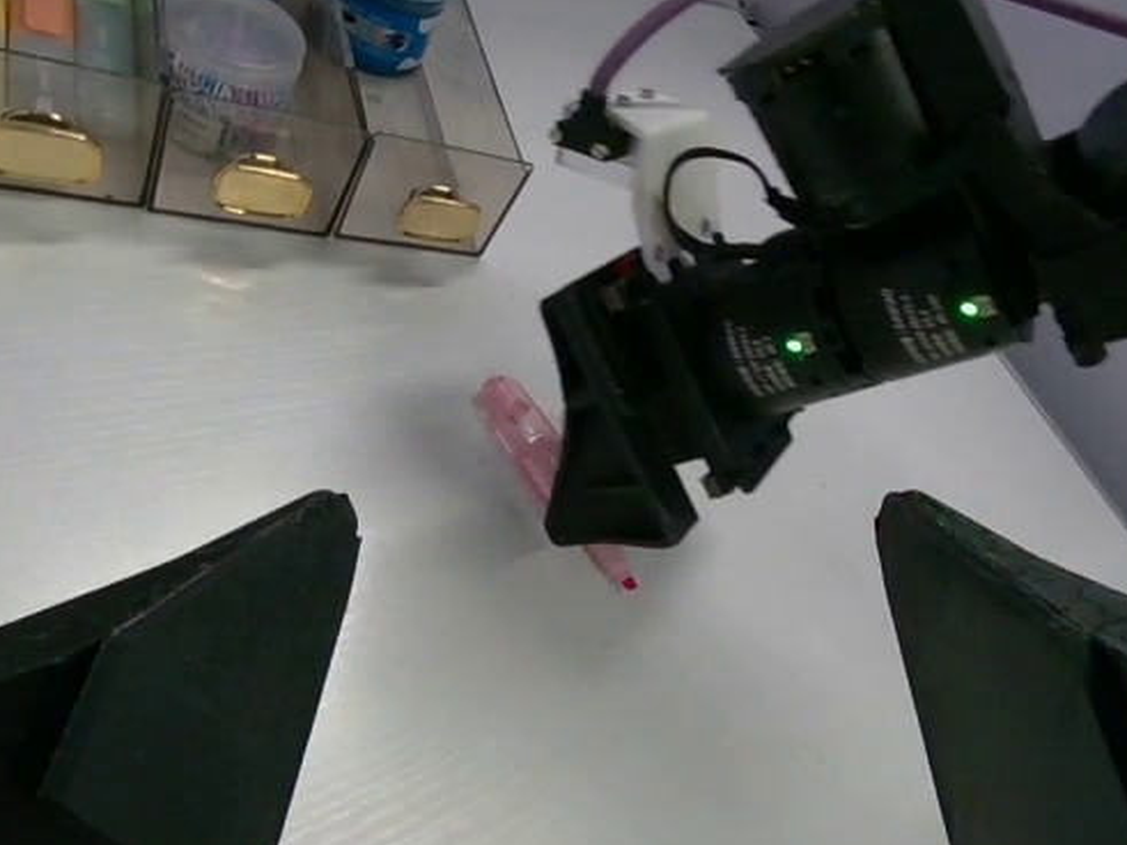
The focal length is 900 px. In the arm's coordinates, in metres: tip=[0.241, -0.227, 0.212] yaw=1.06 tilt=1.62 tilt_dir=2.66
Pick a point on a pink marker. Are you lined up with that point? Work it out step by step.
Pink marker: pixel (522, 430)
Spot straight below the gripper: (313, 839)
Offset right in the picture ≈ 0.048 m
Offset up in the picture ≈ 0.180 m
Picture right, in the arm's axes = (cos(yaw), sin(yaw)) = (cos(1.06), sin(1.06)) = (0.489, 0.872)
Picture up, in the arm's axes = (-sin(yaw), cos(yaw)) = (-0.872, 0.489)
Move = offset right * picture right + offset up * picture up = 0.048 * (0.489, 0.872) + 0.180 * (-0.872, 0.489) = (-0.133, 0.130) m
Goal = tip + move = (0.241, -0.227) + (-0.133, 0.130) = (0.108, -0.097) m
Length of the move = sqrt((-0.133)^2 + 0.130^2) = 0.186 m
Lined up (within 0.02 m)? 0.186 >= 0.02, so no
